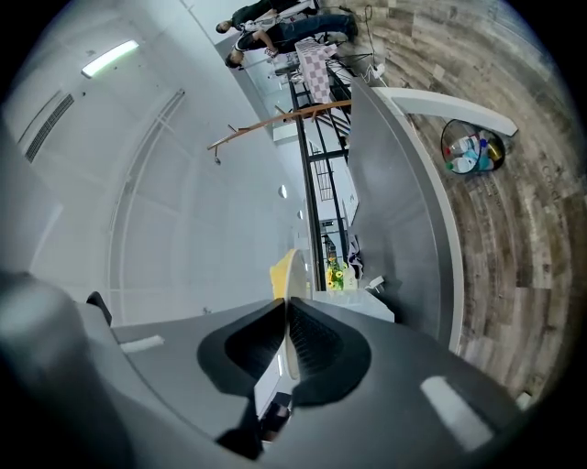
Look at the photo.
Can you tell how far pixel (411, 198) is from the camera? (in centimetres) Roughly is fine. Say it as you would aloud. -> Sixteen centimetres
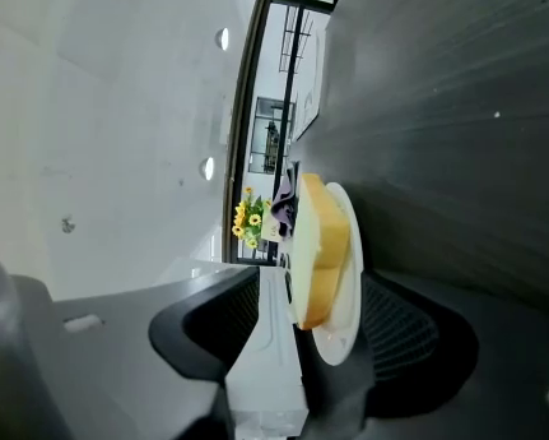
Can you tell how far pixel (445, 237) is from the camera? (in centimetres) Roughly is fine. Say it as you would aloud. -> Six centimetres
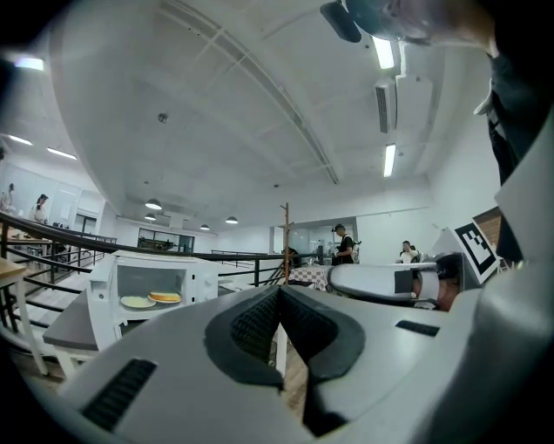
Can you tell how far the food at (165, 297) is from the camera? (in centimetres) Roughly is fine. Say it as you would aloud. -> Forty-two centimetres
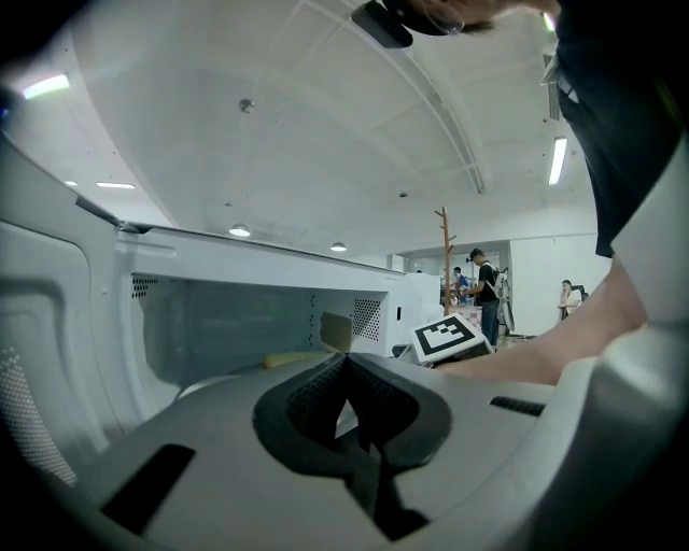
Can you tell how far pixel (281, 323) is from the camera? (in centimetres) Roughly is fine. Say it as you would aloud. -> Thirty-seven centimetres
